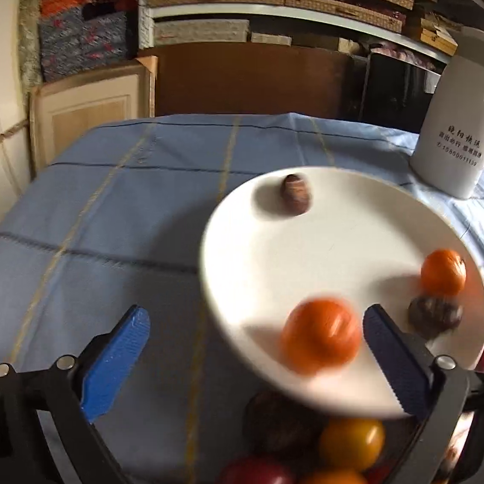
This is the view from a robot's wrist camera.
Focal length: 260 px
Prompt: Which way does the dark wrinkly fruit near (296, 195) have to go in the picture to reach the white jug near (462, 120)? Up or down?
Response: up

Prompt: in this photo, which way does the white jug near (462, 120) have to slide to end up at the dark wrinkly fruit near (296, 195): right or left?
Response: left

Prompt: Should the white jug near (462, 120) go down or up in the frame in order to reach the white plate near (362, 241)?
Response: down

